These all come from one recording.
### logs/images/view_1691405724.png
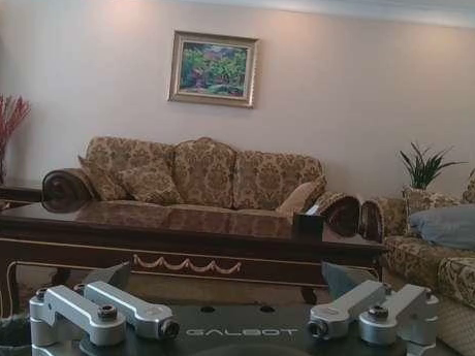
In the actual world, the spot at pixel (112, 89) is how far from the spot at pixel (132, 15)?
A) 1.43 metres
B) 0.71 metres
B
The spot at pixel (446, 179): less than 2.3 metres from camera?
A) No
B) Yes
A
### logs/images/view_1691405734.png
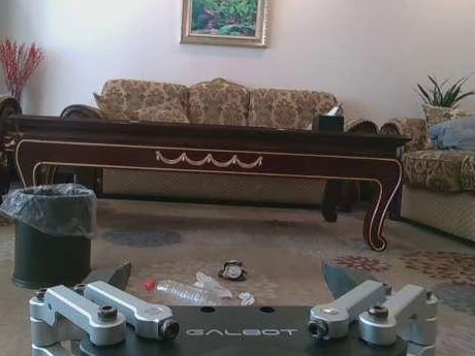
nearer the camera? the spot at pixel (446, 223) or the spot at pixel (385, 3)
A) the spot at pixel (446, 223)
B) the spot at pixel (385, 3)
A
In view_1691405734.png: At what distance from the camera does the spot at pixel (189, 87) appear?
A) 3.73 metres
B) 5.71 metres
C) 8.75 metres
A
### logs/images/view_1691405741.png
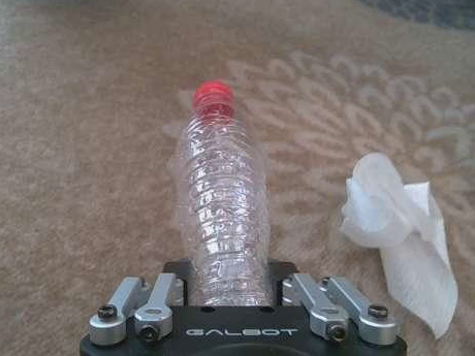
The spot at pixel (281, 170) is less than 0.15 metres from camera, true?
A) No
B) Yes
A
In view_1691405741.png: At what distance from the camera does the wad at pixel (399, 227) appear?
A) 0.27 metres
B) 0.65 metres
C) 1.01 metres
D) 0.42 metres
A
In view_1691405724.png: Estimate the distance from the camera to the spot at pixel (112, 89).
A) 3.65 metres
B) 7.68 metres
A
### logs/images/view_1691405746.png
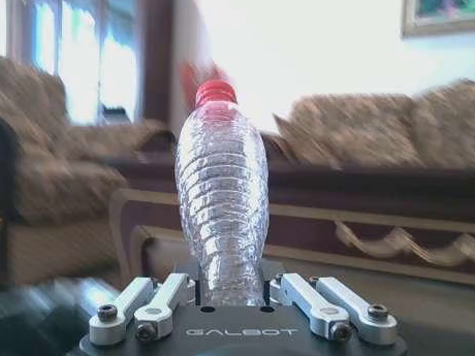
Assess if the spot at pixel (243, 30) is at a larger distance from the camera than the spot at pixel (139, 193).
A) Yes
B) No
A
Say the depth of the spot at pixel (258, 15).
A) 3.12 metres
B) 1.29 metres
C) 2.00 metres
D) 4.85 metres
A
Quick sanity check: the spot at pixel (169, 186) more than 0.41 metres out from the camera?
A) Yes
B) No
A
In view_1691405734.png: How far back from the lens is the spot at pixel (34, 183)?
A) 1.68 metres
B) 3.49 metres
A
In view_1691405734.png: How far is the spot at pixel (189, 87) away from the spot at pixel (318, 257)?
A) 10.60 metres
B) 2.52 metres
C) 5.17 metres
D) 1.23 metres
B
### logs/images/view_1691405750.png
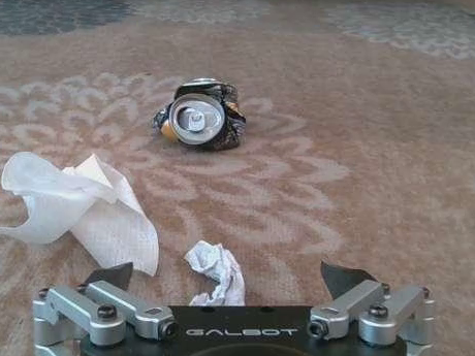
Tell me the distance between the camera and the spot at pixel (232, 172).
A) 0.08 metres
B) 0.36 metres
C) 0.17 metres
B
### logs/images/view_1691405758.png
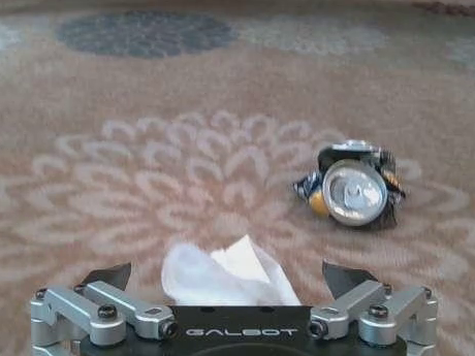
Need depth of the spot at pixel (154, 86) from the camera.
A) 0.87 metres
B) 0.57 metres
B
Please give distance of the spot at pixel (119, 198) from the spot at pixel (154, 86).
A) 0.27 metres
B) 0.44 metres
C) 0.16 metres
A
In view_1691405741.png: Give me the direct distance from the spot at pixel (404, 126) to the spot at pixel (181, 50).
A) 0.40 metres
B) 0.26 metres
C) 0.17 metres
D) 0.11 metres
B
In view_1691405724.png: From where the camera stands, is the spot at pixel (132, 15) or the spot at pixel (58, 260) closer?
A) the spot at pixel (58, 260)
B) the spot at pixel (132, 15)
A
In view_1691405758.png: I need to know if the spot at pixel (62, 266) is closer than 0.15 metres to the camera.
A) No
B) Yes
A
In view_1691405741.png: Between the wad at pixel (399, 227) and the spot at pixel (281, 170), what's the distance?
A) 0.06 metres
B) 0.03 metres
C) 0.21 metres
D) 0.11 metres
D
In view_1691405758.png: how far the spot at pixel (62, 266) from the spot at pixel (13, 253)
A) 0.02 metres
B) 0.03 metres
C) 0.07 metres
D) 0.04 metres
D
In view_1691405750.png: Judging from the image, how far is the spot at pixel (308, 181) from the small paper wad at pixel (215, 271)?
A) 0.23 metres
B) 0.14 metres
B
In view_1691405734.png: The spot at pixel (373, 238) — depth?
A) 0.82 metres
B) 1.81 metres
B
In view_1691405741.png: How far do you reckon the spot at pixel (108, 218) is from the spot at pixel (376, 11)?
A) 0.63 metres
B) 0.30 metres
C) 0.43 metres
A
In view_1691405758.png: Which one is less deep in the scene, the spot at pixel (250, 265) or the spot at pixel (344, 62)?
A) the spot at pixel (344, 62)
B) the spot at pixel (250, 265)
B
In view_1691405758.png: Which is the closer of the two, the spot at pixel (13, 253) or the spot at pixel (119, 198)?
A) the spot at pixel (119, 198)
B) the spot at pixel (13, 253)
B
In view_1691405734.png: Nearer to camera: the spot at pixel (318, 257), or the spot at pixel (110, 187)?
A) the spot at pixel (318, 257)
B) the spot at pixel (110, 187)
A
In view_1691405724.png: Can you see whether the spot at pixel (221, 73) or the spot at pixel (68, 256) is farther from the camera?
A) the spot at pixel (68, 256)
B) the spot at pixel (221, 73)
B
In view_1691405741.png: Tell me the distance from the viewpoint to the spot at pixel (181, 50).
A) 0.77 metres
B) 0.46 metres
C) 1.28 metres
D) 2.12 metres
B
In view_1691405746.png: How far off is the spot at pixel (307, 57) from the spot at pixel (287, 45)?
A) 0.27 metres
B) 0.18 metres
B
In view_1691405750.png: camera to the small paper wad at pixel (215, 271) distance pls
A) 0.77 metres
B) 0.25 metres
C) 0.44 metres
B
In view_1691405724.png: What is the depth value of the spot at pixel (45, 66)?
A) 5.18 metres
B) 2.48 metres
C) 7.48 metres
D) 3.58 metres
D
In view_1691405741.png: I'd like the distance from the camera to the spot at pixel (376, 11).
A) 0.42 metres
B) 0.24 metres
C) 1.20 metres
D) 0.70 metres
D
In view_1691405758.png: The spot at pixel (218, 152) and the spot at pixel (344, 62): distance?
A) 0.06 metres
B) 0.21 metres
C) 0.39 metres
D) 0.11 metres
C
